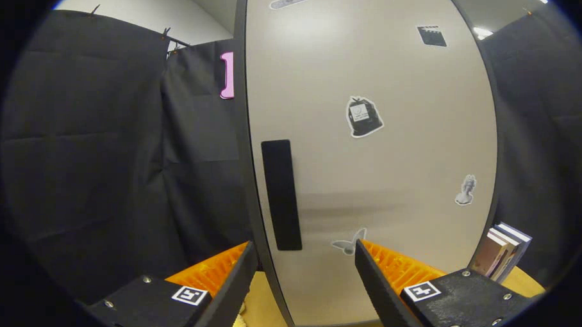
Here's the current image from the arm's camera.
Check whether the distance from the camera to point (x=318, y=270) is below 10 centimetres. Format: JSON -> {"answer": false}
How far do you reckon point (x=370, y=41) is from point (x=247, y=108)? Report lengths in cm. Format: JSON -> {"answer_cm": 17.6}
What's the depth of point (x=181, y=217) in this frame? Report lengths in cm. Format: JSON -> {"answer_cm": 90.5}
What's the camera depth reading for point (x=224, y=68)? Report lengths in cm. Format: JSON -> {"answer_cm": 110.9}
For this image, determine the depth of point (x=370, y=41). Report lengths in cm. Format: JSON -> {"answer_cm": 19.9}
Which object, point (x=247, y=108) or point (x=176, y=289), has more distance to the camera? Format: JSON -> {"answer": "point (x=247, y=108)"}
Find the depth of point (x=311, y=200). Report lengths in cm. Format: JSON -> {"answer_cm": 24.1}
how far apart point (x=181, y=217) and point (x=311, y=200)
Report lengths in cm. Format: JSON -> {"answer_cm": 90.8}
